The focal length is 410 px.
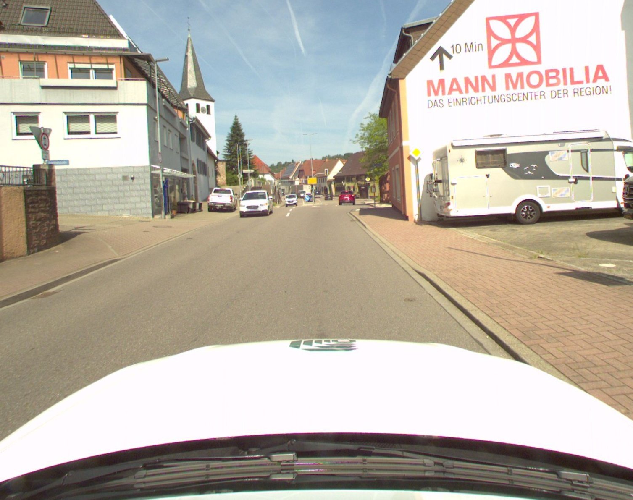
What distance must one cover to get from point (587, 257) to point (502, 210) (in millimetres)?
6581

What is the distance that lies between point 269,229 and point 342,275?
8606 mm

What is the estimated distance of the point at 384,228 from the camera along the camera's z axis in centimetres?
1468

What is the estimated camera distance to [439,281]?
6.19 meters

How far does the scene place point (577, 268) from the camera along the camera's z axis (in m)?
6.04

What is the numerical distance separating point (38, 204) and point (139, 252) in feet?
9.38

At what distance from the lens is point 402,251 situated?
9.45m

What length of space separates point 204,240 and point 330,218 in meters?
8.81

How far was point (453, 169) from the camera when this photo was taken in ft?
41.0

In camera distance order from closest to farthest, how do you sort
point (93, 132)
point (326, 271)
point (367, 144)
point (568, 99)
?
point (326, 271) < point (568, 99) < point (93, 132) < point (367, 144)

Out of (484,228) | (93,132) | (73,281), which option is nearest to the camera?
(73,281)

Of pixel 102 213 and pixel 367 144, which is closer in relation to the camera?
pixel 102 213

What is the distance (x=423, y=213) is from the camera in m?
15.8

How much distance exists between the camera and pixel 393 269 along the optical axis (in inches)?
300

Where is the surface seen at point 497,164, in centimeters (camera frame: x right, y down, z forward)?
(544, -255, 1199)

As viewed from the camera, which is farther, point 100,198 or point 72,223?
point 100,198

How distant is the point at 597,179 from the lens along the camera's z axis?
12.7m

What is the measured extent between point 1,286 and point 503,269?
8478 millimetres

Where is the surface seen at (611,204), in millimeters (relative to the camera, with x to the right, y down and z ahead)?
(6442, -1004, 8823)

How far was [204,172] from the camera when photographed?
142 ft

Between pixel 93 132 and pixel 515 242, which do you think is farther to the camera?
pixel 93 132

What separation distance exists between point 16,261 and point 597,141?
16635mm

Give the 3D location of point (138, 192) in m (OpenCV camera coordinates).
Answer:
(-9.01, -2.93, 20.48)
